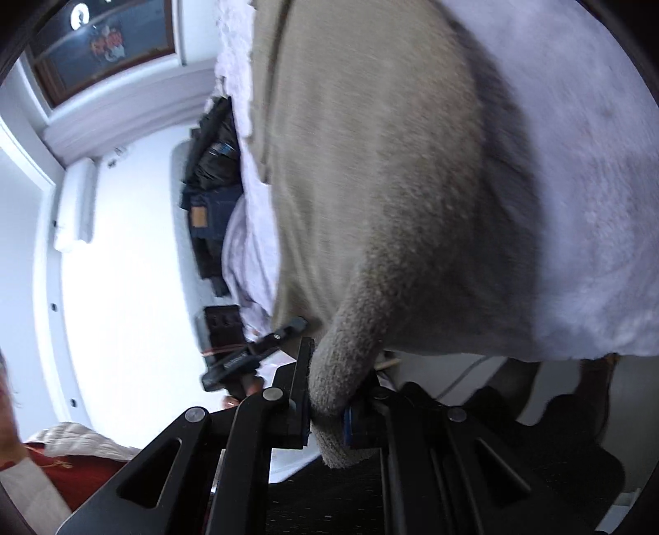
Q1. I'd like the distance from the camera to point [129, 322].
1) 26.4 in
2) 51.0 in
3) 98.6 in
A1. 2

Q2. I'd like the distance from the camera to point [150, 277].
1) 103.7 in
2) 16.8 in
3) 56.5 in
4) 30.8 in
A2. 3

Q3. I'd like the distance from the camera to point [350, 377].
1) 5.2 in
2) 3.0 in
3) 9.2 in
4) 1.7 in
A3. 2

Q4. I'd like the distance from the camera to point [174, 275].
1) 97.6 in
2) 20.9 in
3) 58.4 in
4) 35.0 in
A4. 3

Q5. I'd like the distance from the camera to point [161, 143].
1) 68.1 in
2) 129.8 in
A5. 1

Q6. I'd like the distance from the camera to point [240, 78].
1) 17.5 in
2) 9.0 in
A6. 1

